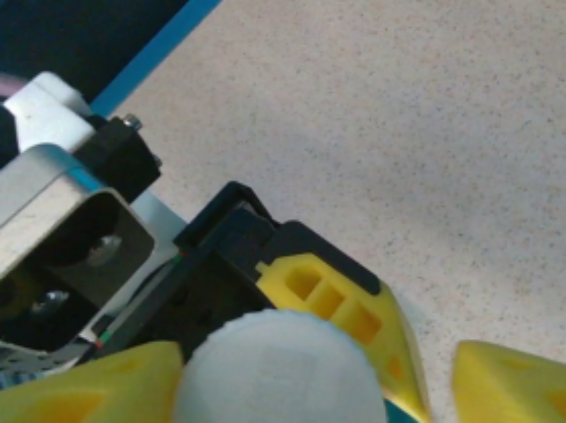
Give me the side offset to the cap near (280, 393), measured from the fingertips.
0.7 cm left

